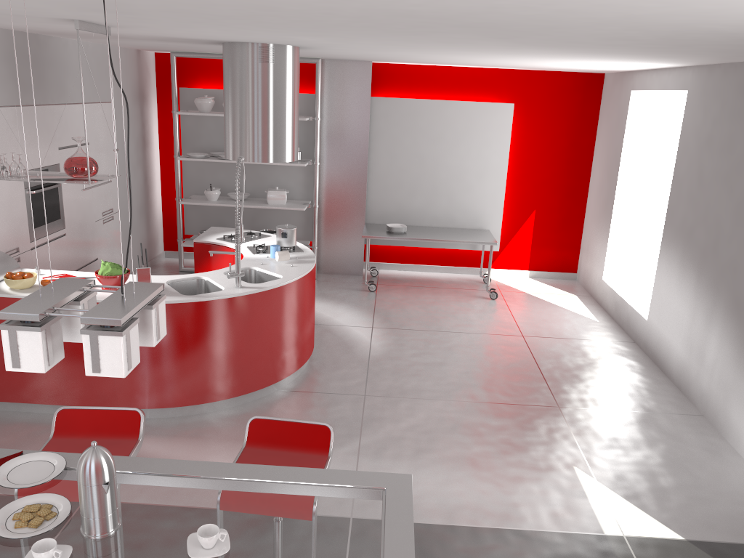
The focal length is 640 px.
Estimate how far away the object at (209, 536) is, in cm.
184.4
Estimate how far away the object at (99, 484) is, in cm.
188.1
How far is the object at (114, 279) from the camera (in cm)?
447.0
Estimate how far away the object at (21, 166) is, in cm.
425.1
